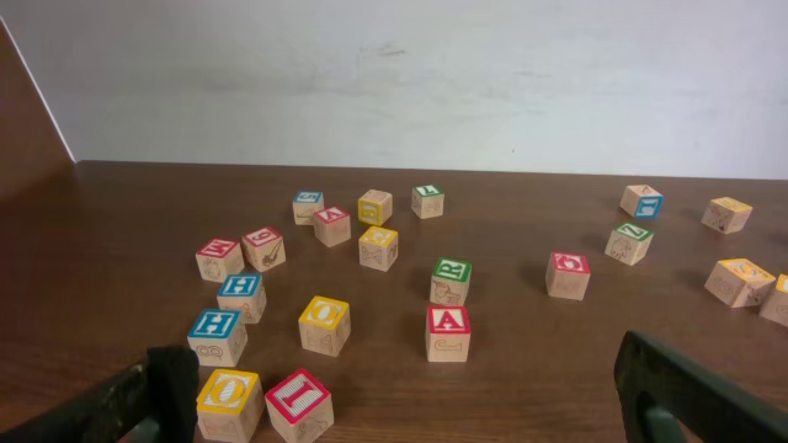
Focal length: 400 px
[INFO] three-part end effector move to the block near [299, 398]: Left: 2.2 in, then down: 5.2 in, then forward: 3.9 in.
